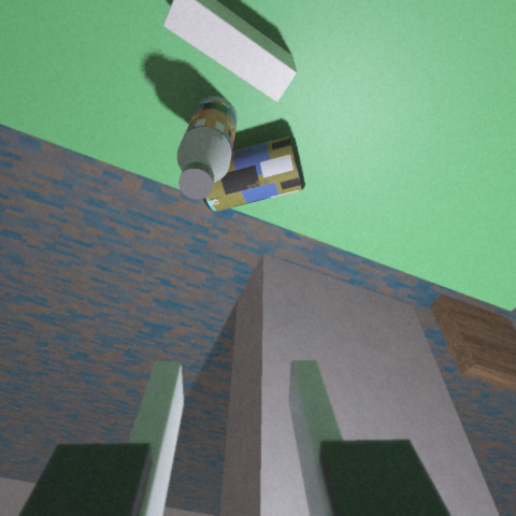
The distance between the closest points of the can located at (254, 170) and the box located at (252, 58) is 5 cm.
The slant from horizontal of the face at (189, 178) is 0 degrees.
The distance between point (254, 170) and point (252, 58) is 12 cm.
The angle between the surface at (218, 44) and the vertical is 90 degrees.
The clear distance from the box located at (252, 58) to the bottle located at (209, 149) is 5 cm.
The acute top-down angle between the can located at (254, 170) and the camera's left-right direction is 16 degrees.
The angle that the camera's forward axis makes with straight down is 39 degrees.
